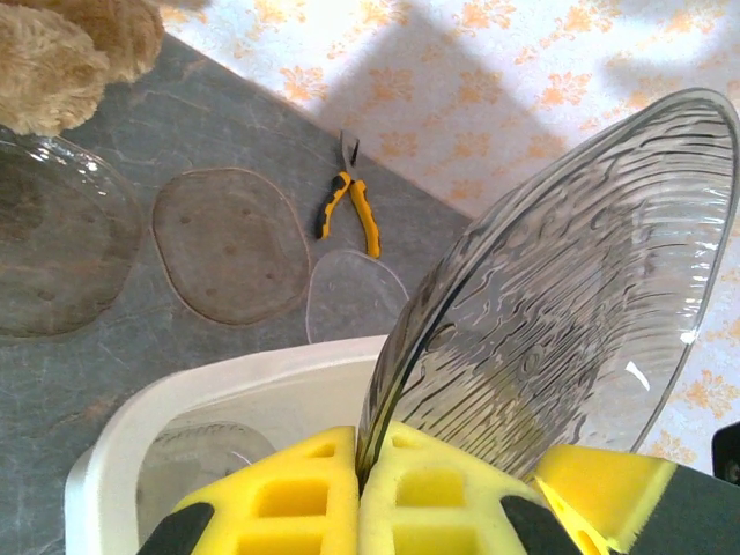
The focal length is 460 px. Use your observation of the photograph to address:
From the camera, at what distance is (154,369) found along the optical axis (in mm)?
339

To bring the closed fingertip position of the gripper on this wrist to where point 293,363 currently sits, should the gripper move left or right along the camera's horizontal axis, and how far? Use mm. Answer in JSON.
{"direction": "left", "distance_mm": 35}

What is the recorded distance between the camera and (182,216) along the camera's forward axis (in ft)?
1.273

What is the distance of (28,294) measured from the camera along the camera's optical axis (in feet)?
0.981

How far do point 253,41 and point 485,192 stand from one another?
0.379m

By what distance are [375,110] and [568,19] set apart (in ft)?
0.692

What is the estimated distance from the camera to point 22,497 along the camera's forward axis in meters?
0.269

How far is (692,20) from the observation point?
16.45 inches

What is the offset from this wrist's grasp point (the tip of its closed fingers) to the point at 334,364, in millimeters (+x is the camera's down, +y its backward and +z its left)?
(9, -136, 16)

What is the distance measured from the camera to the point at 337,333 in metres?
0.466

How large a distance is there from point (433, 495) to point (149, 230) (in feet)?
1.162

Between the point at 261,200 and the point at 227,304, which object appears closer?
the point at 227,304

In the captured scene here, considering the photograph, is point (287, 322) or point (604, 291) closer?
point (604, 291)

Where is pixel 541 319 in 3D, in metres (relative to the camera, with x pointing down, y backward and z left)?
(0.013, -0.140, -0.055)

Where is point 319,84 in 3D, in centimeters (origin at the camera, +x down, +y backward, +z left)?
(-20.9, -49.0, 4.8)

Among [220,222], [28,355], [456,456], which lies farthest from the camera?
[220,222]

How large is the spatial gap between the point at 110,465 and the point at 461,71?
46.4cm

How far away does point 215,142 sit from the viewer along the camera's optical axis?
43.3cm

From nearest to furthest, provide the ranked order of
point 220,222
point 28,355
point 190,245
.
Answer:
point 28,355 < point 190,245 < point 220,222

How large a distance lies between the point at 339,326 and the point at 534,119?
1.096 feet

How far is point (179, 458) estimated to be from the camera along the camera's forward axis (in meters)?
0.326

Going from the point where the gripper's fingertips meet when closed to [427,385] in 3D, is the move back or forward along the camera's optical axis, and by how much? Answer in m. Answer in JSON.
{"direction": "forward", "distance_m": 0.025}

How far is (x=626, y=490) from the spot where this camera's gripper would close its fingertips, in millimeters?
93

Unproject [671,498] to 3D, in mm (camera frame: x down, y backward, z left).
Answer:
(64, -131, -89)

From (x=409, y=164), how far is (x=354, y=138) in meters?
0.090

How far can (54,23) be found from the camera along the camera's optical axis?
0.232 m

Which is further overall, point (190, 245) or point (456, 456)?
point (190, 245)
